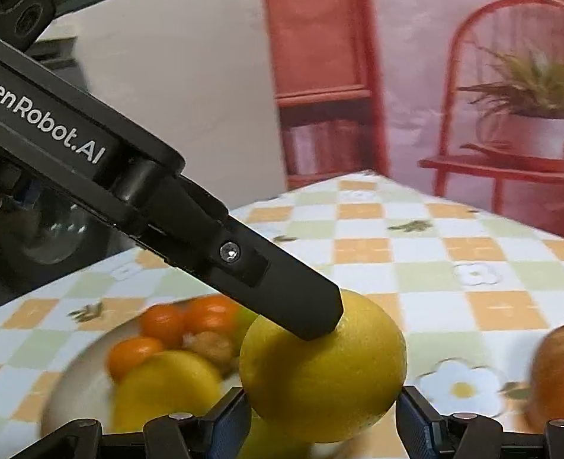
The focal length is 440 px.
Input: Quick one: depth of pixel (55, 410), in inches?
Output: Roughly 9.1 in.
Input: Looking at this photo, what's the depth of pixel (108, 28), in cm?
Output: Roughly 116.2 cm.
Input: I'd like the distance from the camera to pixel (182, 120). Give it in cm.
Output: Roughly 123.3 cm.
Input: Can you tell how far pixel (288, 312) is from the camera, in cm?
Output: Roughly 12.0 cm.
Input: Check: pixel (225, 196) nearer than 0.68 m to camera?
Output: No.
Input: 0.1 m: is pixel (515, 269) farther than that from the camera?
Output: Yes.
